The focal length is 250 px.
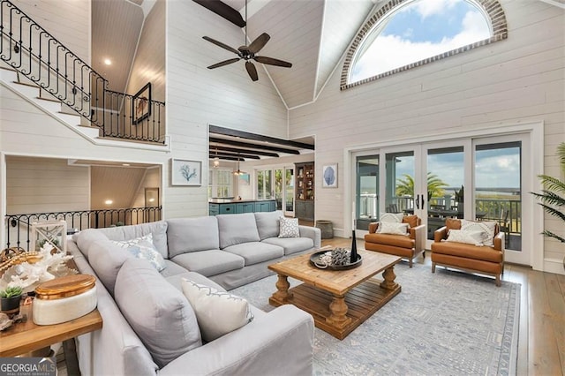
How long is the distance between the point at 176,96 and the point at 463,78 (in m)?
5.53

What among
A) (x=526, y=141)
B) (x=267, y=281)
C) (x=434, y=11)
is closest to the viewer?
(x=267, y=281)

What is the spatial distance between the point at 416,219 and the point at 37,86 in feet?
21.1

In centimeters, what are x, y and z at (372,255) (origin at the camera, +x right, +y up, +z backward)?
(115, -86, -313)

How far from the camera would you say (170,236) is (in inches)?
124

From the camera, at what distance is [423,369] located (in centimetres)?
178

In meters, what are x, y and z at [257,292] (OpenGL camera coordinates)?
(-0.31, -1.27, -3.00)

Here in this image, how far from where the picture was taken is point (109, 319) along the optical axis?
111 centimetres

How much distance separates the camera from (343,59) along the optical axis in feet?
19.9

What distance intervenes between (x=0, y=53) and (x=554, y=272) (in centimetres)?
855

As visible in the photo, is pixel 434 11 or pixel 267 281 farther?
pixel 434 11

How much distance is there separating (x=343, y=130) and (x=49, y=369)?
6083 millimetres

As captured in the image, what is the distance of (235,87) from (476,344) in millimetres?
6274

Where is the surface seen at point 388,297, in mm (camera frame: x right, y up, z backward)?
(1197, -1237, -2781)

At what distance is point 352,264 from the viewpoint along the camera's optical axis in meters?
2.63

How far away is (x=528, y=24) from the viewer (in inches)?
152

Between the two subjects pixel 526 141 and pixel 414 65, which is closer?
pixel 526 141

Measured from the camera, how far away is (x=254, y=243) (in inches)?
149

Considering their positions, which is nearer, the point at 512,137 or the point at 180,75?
the point at 512,137

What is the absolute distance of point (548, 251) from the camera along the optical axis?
3760 mm

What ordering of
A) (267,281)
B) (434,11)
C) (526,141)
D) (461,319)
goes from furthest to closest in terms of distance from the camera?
1. (434,11)
2. (526,141)
3. (267,281)
4. (461,319)

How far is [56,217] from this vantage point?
4.75 metres

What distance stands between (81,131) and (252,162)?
8008mm
